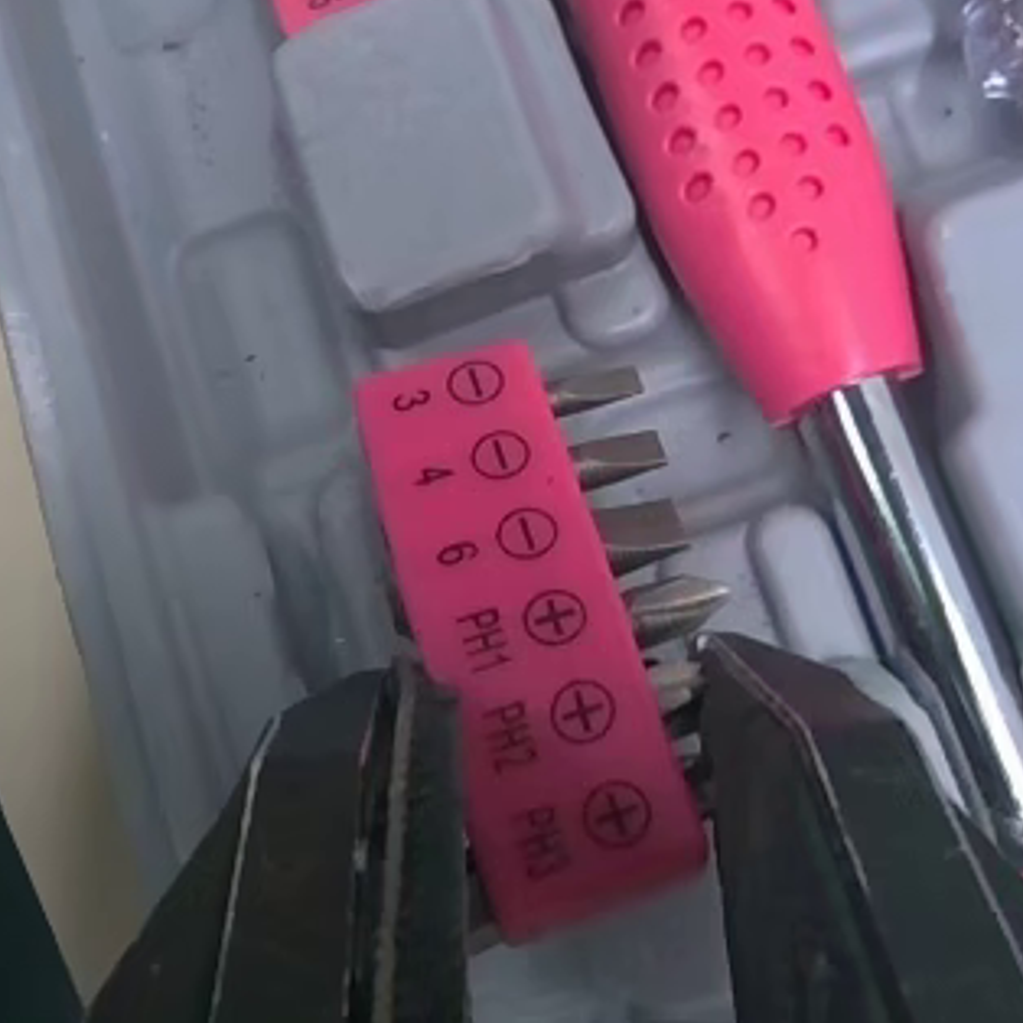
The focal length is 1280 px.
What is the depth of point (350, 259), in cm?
12.1
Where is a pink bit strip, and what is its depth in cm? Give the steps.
Location: (529, 597)
Endpoints: (428, 360), (610, 907)
Size in the image = sqrt((610 - 428)^2 + (907 - 360)^2) = 576 px
True size ≈ 4.8 cm
Distance = focal length * true size / size in the image = 1280 * 4.8 / 576 = 10.7 cm
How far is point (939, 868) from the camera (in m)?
0.066
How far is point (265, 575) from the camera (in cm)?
12.0
